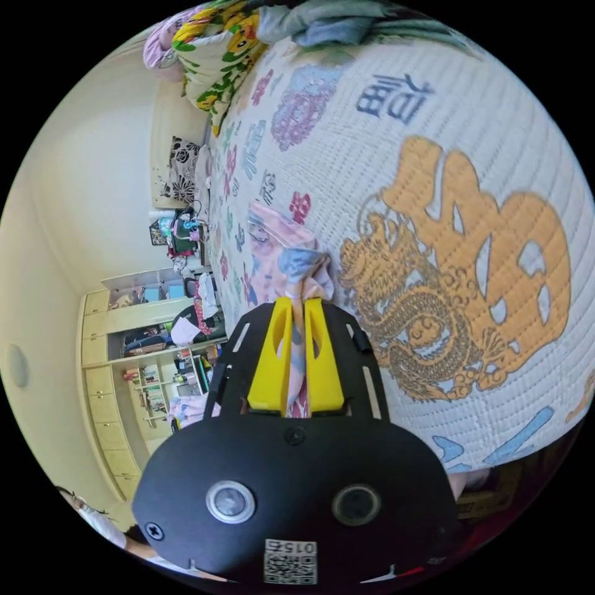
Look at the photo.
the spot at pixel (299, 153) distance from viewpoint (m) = 0.161
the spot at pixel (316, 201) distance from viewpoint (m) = 0.157
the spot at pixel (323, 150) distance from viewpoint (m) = 0.132
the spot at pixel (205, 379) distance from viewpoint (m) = 1.946
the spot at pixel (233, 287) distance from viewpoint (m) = 0.565
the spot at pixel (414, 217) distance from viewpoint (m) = 0.086
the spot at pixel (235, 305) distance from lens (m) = 0.588
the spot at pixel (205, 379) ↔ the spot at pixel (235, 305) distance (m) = 1.953
